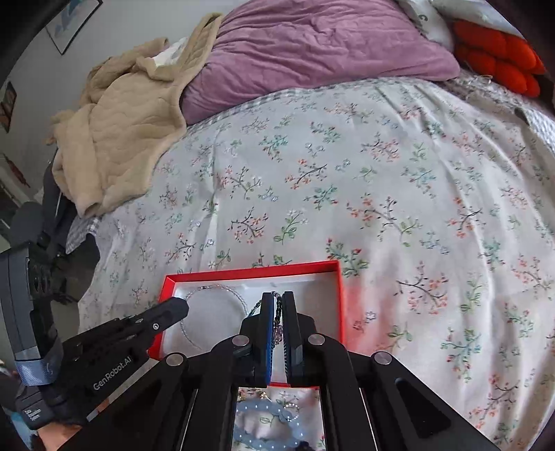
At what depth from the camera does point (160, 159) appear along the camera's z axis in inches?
17.20

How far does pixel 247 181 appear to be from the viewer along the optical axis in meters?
0.309

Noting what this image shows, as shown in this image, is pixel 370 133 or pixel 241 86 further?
pixel 241 86

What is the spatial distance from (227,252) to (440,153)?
1.070 ft

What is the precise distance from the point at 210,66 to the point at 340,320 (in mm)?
645

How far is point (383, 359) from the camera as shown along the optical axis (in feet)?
0.210

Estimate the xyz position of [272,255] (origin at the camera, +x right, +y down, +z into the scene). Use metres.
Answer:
(-0.007, 0.013, 0.241)

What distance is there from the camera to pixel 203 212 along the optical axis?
12.68 inches

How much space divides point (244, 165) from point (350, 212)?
18.6 centimetres

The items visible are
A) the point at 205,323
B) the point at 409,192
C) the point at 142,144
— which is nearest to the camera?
the point at 205,323

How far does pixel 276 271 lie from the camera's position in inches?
6.94

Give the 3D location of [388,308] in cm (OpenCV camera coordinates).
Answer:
(9.8, 5.8, 16.8)

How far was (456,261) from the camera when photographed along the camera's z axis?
160 millimetres

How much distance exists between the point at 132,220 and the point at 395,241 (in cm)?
51.9

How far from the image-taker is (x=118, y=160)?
0.489 metres

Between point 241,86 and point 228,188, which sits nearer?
point 228,188

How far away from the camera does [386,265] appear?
0.619 ft

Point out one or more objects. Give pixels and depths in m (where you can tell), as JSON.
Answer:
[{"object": "dark green beaded bracelet", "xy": [276, 312]}, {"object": "light blue beaded bracelet", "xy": [267, 416]}, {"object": "beige blanket", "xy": [121, 118], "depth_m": 0.496}, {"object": "clear beaded bracelet", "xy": [225, 290]}, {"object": "purple pillow", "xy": [312, 45]}]
